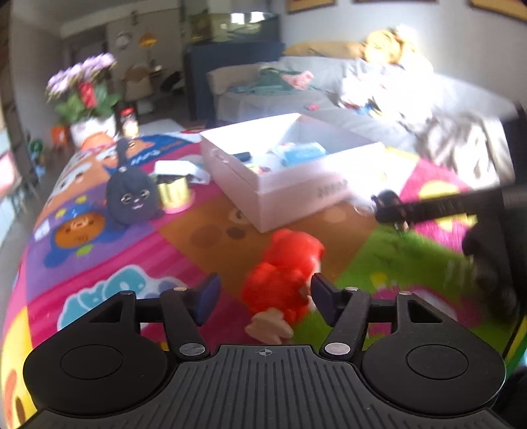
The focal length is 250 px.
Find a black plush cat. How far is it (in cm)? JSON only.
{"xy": [131, 197], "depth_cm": 24.4}
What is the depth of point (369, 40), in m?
1.20
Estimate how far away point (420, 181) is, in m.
0.33
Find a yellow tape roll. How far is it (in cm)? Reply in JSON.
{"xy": [173, 193], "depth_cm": 29.6}
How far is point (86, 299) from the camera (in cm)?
18.7
